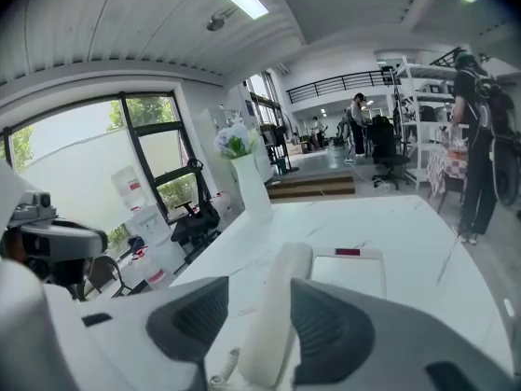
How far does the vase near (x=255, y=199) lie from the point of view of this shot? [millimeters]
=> It's roughly 474 millimeters from the lens.
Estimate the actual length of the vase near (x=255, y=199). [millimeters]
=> close to 232 millimeters
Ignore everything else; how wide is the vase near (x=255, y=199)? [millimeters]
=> roughly 83 millimeters
